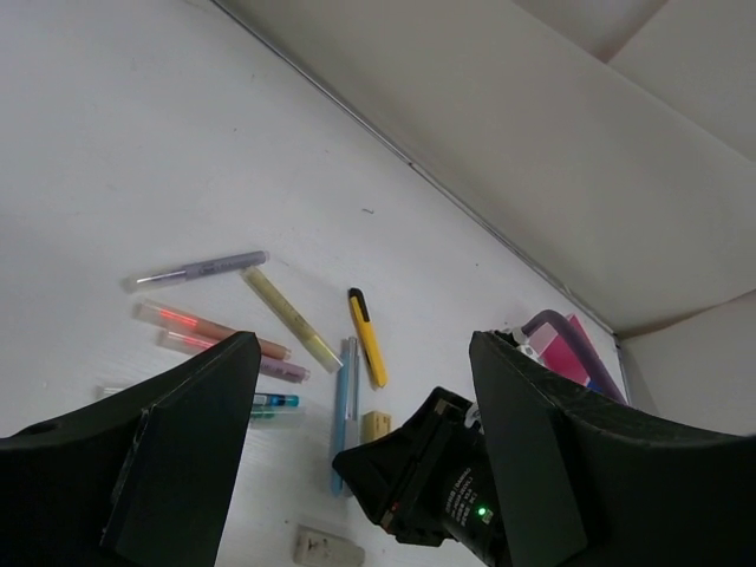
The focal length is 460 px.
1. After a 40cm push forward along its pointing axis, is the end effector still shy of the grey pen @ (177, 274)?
nope
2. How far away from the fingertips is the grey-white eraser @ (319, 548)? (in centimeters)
approximately 24.6cm
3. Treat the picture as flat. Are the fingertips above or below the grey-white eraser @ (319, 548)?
above
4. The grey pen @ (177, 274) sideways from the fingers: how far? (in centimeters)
14.6cm left
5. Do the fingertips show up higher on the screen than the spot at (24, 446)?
yep
